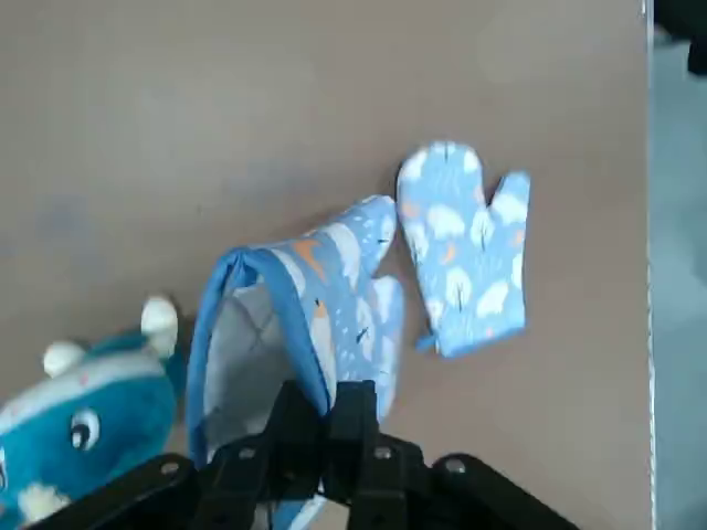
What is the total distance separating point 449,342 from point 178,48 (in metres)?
0.442

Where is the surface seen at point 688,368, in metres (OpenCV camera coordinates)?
(1.409, 0.420, 1.798)

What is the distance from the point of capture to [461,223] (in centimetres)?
50.8

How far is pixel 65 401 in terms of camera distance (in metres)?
0.302

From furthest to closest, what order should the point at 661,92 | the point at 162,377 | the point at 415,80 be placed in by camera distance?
the point at 661,92, the point at 415,80, the point at 162,377

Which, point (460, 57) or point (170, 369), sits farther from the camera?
point (460, 57)

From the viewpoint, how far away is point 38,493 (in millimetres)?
278

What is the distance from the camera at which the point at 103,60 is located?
39.3 centimetres

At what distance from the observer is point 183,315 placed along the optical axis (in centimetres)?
46.5

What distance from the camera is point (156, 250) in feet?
1.454

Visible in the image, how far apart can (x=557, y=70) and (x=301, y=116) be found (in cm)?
31.9

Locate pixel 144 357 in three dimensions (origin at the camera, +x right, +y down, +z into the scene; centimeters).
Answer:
(-17.5, 7.2, 34.9)

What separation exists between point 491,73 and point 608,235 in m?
0.283

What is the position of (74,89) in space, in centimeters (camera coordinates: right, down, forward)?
(-26.2, -16.7, 39.3)

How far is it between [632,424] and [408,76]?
2.142 ft

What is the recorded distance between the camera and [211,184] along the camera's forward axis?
1.453 feet

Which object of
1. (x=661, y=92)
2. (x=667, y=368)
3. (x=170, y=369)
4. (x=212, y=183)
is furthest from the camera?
(x=667, y=368)

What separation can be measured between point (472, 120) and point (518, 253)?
17.5 cm

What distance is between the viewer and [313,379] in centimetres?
12.9

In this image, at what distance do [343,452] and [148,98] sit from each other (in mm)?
416

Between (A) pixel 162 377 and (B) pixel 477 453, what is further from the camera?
(B) pixel 477 453

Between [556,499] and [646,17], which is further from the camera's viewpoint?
[556,499]

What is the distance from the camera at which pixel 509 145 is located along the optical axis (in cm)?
52.0
